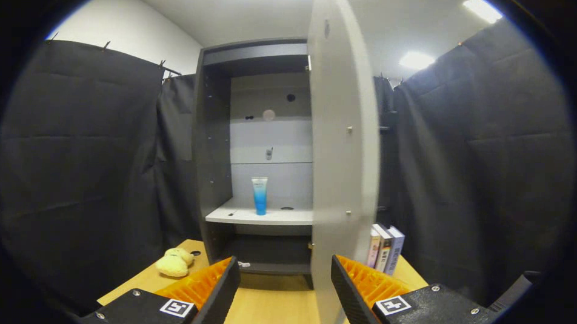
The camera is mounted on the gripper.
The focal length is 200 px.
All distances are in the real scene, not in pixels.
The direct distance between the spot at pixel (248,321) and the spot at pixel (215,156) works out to 24 inches.
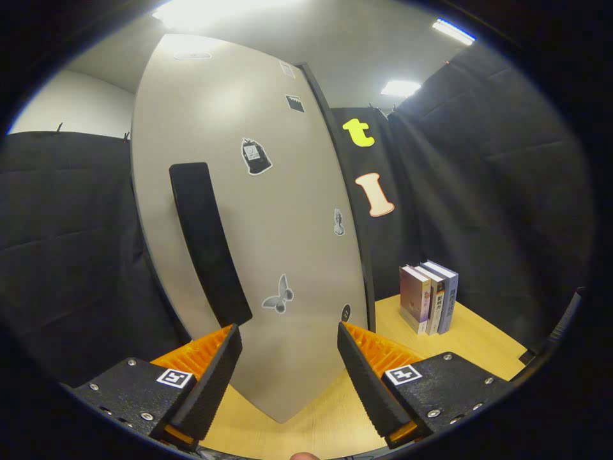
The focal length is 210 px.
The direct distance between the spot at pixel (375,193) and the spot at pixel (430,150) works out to 17 inches.
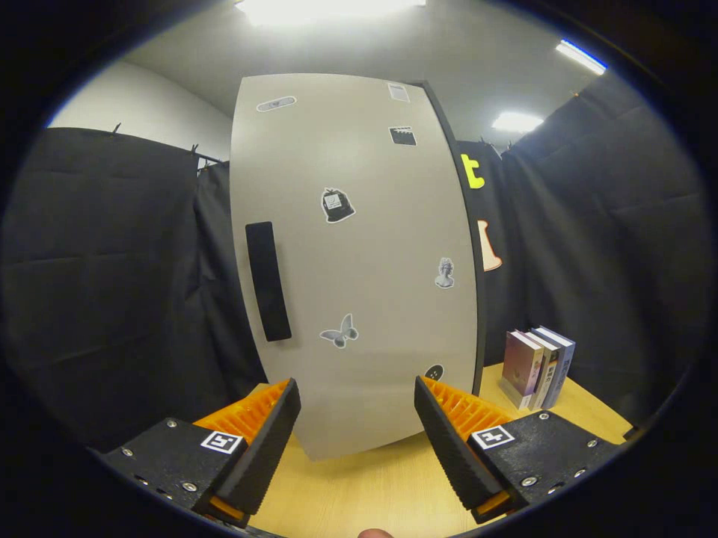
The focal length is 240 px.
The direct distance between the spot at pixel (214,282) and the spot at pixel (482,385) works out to 44 inches.
